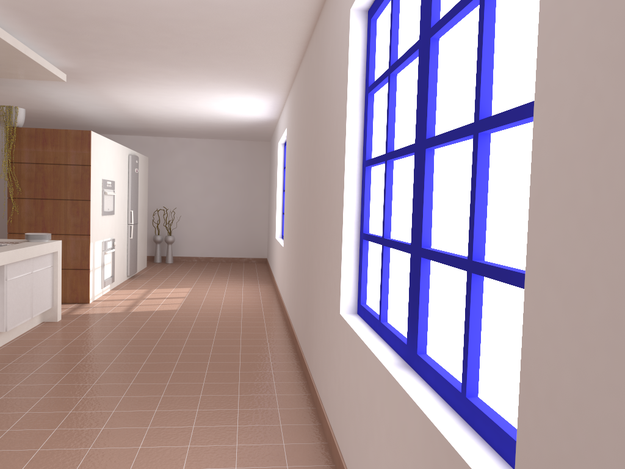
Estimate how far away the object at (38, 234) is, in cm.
519.8
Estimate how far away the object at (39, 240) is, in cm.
520.1
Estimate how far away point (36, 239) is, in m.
5.190
